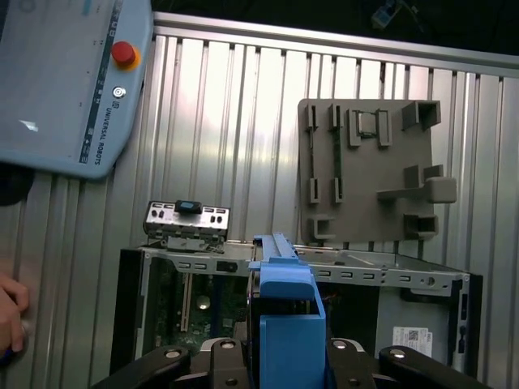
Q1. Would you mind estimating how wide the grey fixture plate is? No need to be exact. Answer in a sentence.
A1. From the image, the width of the grey fixture plate is estimated at 20cm.

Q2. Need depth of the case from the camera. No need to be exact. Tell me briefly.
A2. The camera's distance to the case comes out to 30cm.

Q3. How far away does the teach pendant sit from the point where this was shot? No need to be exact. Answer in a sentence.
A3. Relative to the camera, the teach pendant sits at a depth of 44cm.

